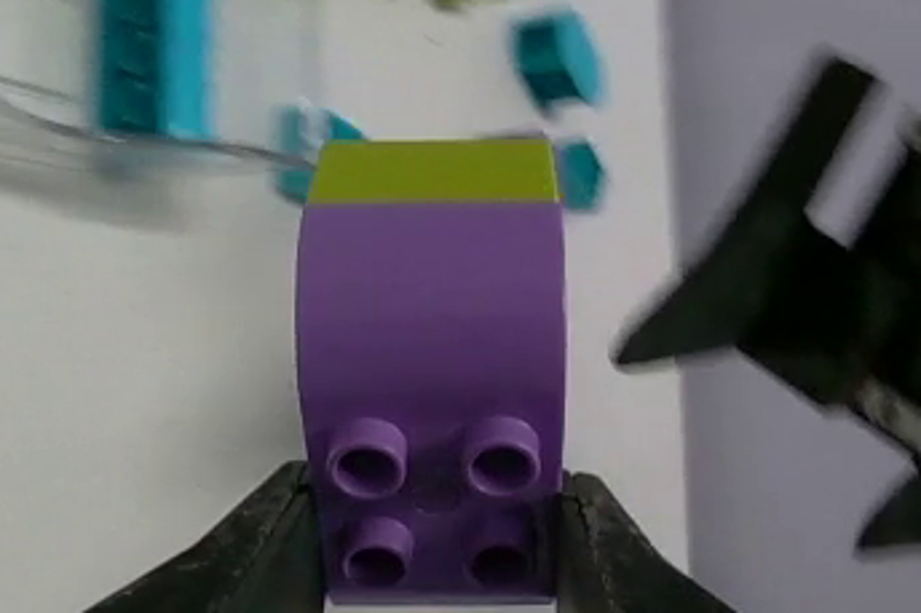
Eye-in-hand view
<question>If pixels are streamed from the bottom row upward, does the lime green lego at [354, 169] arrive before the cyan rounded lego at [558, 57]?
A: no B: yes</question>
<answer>B</answer>
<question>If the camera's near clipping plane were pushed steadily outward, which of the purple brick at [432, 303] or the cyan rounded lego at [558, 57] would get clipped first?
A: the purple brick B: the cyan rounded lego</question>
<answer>A</answer>
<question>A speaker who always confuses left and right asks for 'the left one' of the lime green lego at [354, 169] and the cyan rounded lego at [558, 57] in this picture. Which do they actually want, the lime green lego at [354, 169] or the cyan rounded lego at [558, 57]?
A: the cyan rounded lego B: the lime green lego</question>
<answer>A</answer>
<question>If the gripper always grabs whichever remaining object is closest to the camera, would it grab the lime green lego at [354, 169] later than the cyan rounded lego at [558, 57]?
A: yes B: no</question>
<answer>B</answer>
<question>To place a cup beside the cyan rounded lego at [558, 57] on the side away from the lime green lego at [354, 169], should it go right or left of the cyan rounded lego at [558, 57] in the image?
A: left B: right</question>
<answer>B</answer>
